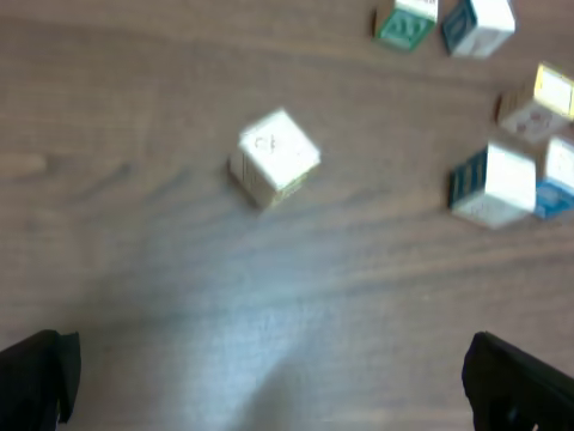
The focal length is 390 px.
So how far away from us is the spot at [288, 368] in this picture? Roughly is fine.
approx. 18 cm
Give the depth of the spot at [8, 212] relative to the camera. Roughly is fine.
approx. 17 cm
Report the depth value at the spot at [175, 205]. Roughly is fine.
approx. 19 cm
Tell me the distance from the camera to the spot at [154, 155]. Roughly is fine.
approx. 20 cm
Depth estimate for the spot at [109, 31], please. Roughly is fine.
approx. 22 cm
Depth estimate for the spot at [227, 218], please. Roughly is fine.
approx. 20 cm
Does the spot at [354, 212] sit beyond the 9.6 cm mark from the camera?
yes
